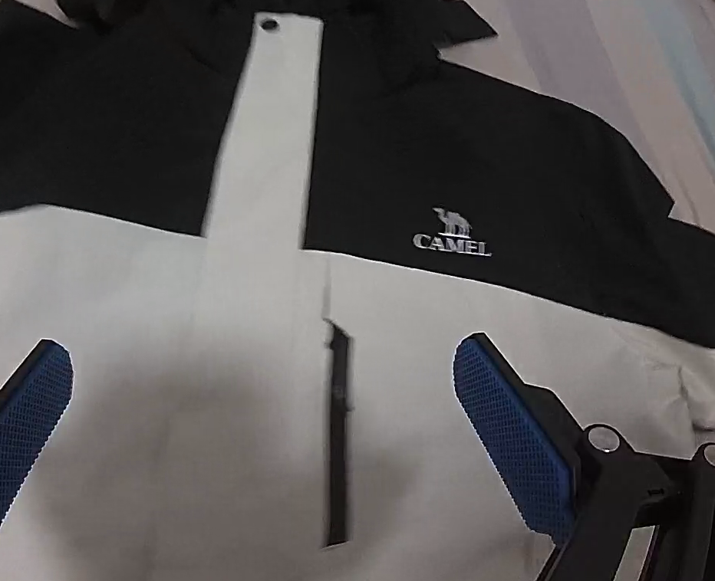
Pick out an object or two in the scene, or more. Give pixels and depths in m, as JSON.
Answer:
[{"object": "CAMEL logo", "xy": [453, 234], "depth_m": 0.290}]

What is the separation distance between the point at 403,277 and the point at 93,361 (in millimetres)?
170

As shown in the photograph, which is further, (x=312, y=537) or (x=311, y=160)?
(x=311, y=160)

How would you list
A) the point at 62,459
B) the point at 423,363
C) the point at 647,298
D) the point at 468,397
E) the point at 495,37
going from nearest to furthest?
1. the point at 468,397
2. the point at 62,459
3. the point at 423,363
4. the point at 647,298
5. the point at 495,37

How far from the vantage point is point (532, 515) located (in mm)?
82

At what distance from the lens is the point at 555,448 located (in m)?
0.08

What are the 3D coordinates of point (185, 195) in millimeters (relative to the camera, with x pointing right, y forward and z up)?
(-94, 248, 52)

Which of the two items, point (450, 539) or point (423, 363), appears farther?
point (423, 363)

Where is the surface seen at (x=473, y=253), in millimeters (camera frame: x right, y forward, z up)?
(72, 289, 21)

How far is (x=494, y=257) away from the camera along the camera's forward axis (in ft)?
0.96

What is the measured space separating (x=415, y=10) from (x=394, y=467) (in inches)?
11.97

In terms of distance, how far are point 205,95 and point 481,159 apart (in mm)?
191

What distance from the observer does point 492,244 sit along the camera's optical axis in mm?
294

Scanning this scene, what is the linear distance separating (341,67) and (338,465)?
262 mm

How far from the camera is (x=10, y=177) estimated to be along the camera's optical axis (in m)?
0.21

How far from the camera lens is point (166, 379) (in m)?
0.21

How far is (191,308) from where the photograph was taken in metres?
0.23

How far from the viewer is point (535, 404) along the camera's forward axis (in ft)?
0.30
